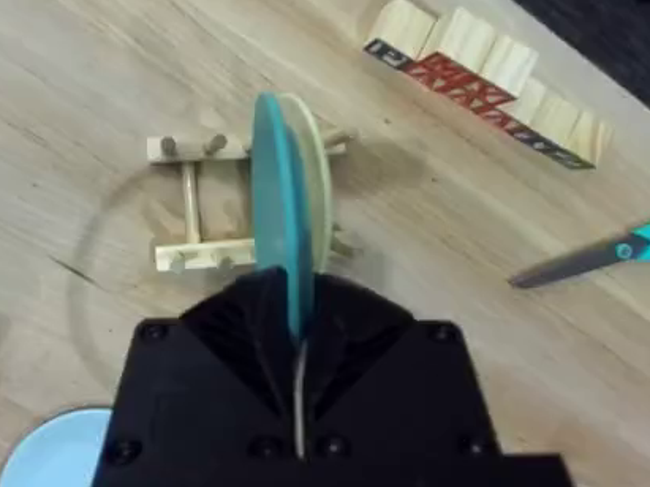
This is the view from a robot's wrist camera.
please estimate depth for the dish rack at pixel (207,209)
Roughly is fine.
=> Around 37cm.
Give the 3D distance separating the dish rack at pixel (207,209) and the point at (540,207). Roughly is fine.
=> Around 24cm.
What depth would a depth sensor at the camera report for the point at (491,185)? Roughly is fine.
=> Around 42cm.
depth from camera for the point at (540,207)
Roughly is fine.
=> Around 43cm.
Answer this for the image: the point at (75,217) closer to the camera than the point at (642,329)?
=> Yes.
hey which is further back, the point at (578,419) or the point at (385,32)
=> The point at (578,419).
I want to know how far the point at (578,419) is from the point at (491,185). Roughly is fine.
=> Around 20cm.
